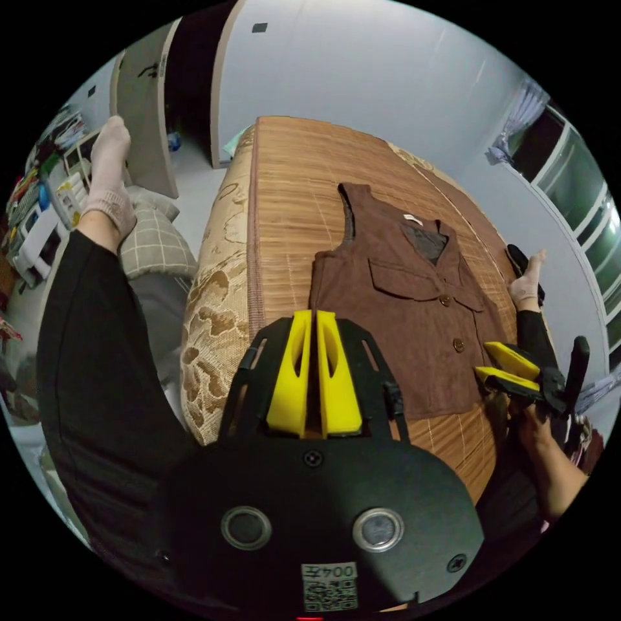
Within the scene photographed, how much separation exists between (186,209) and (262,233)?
55.93 inches

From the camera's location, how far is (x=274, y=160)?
0.365 meters

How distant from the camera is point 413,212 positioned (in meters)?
0.421

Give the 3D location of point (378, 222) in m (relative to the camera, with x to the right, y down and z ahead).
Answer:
(0.129, -0.185, 0.323)

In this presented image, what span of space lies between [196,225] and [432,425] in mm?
1518

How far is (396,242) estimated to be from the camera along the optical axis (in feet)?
1.028

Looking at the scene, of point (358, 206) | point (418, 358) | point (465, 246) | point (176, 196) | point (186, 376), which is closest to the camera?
point (186, 376)

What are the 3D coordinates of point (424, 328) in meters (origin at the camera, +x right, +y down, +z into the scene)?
(0.169, 0.020, 0.248)

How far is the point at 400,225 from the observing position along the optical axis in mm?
347

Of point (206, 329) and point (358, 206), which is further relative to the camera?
point (358, 206)

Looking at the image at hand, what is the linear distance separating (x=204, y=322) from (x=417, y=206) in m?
0.630

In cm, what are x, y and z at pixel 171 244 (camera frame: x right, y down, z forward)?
(-28.3, -14.0, 28.0)

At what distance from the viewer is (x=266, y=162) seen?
35.0cm

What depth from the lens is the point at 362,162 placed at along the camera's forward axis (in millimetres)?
518

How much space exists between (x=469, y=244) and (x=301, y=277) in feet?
2.124

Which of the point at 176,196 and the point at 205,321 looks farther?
the point at 176,196

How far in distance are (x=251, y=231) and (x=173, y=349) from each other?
1.562ft

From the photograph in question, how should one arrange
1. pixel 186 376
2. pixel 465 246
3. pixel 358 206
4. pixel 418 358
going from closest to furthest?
pixel 186 376 → pixel 418 358 → pixel 358 206 → pixel 465 246

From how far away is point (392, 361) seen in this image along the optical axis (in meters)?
0.209

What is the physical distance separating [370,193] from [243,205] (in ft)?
1.019

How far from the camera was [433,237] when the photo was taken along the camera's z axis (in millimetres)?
379

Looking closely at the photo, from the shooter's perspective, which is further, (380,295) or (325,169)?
(325,169)

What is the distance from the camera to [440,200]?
586 mm
